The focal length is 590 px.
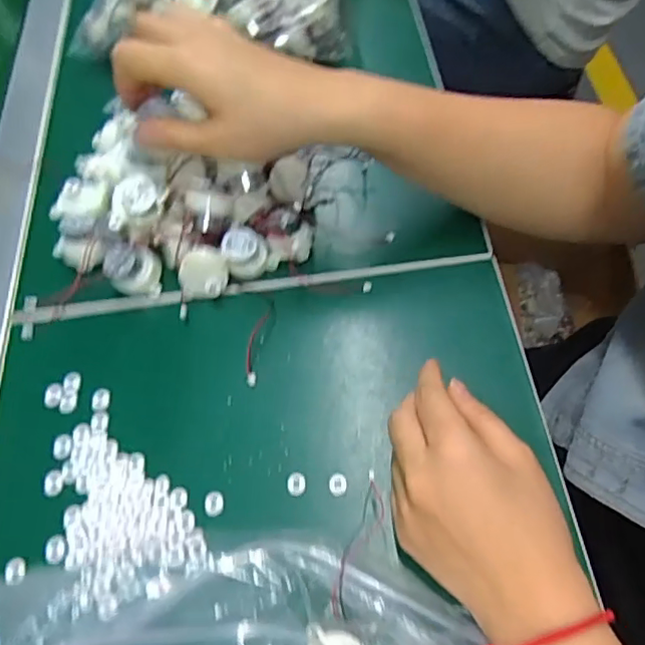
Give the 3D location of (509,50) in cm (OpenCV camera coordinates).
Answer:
(28.3, -40.0, 89.4)

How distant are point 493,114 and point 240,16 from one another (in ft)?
0.84

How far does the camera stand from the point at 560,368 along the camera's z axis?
1.764 feet

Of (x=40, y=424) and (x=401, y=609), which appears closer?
(x=401, y=609)

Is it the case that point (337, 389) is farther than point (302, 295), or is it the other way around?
point (302, 295)

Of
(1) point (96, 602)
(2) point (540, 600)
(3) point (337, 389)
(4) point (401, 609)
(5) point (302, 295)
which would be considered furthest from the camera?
(5) point (302, 295)

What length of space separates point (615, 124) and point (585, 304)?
0.97 meters

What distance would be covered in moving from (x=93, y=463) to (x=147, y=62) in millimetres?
242

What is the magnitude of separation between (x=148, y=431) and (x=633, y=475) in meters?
0.33

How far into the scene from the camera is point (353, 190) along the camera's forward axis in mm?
495

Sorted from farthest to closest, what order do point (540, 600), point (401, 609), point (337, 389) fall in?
1. point (337, 389)
2. point (401, 609)
3. point (540, 600)

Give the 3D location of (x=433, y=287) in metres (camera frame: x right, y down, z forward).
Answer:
(0.083, -0.024, 0.427)

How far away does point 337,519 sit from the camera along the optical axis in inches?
13.12

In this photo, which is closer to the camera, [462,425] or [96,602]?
[462,425]

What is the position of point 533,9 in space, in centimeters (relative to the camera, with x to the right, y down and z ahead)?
(28.8, -41.7, 81.0)

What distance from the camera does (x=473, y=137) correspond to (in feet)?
1.30

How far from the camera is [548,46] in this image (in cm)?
84.1

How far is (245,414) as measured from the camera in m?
0.38

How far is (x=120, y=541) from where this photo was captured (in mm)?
340

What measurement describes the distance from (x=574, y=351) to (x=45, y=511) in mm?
453

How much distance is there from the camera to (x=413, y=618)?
275 millimetres

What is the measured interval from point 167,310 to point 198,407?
8.4 centimetres

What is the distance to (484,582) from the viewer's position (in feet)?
0.84
